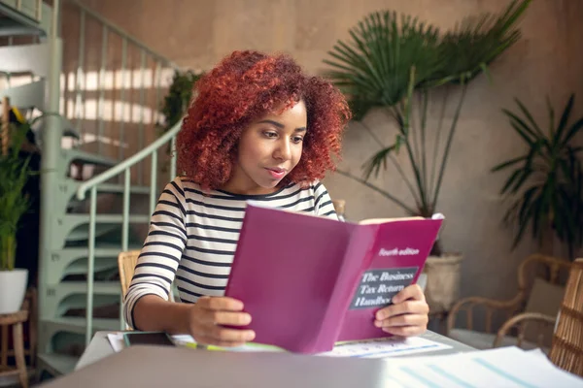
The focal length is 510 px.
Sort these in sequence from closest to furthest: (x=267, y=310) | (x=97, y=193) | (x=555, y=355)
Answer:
(x=267, y=310), (x=555, y=355), (x=97, y=193)

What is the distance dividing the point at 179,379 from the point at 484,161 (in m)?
3.18

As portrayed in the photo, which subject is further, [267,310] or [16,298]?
[16,298]

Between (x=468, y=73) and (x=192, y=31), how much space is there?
2.45 m

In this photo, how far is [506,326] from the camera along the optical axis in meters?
2.14

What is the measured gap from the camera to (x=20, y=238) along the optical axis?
3.40m

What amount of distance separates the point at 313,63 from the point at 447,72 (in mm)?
1135

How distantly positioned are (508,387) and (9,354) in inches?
135

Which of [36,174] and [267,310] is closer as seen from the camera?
[267,310]

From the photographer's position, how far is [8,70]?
3354 millimetres

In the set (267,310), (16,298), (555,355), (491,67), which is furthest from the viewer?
(491,67)

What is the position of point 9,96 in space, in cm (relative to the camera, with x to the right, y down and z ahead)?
(-191, -66, 342)

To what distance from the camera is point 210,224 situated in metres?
1.23

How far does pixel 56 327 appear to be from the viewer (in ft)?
9.85

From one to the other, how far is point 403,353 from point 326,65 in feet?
10.6

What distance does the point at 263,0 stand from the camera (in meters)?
4.12

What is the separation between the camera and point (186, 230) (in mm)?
1211

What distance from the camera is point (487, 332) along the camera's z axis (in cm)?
287

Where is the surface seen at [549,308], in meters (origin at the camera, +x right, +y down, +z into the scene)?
(1.27, 0.57, 2.49)

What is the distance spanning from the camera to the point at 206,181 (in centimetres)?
125

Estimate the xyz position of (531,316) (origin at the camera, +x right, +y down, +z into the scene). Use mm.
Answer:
(1028, 528, 2170)

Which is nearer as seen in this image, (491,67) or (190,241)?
(190,241)

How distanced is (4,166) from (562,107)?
3.29m
